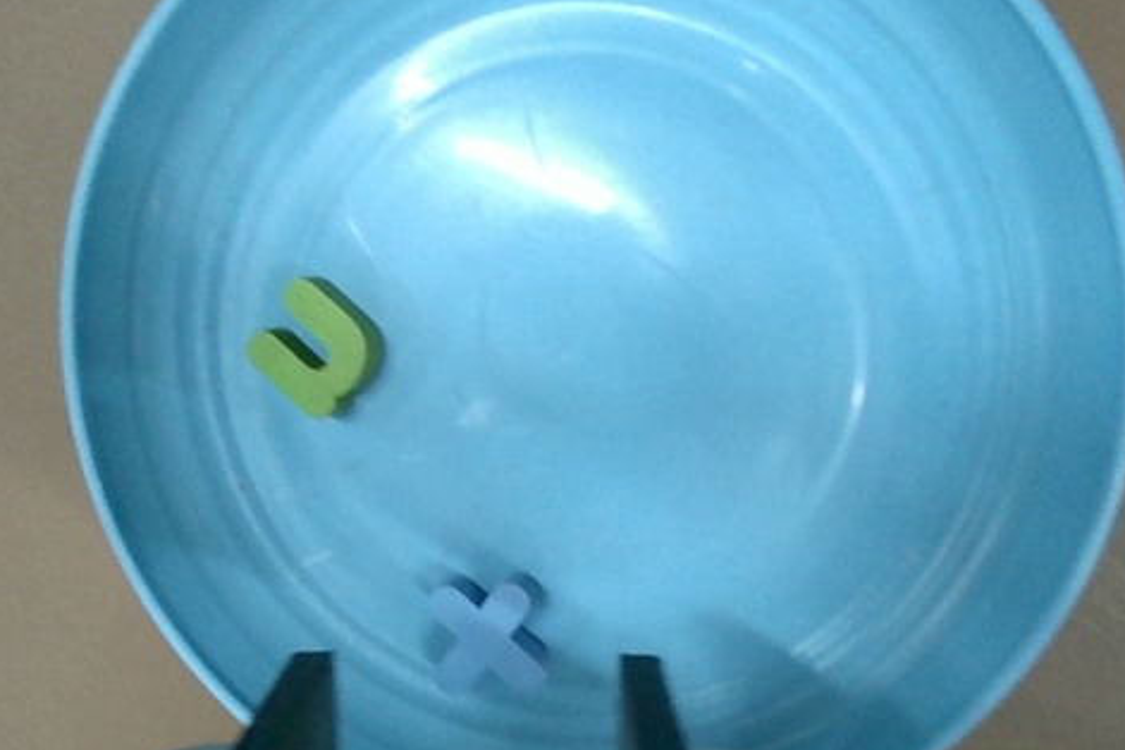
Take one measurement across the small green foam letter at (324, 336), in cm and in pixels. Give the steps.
Physical size ≈ 2.4 cm
Endpoints: (279, 385), (354, 305)
Size in pixels = √((354 − 279)² + (385 − 305)²) = 110 px
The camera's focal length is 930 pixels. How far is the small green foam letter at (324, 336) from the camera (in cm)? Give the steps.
Distance from the camera = focal length × physical size / size in pixels = 930 × 2.4 / 110 = 20.3 cm
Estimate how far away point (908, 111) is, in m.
0.162
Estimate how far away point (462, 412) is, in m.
0.195
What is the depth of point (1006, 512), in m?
0.167
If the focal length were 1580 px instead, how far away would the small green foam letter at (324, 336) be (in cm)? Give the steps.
Distance from the camera = focal length × physical size / size in pixels = 1580 × 2.4 / 110 = 34.5 cm
